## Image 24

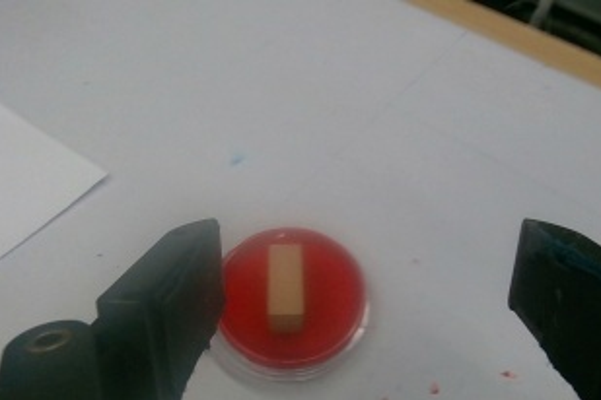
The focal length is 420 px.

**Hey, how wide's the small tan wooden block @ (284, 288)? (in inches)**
0.6 inches.

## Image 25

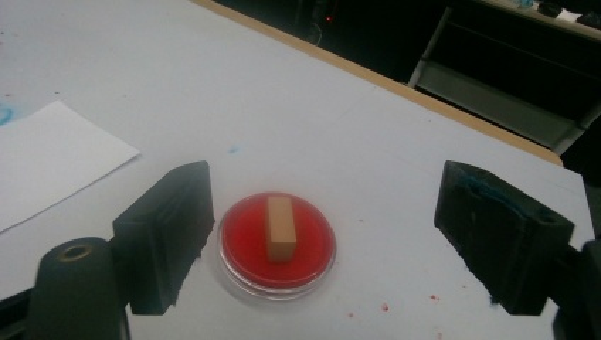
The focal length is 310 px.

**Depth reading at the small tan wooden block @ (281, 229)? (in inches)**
7.1 inches.

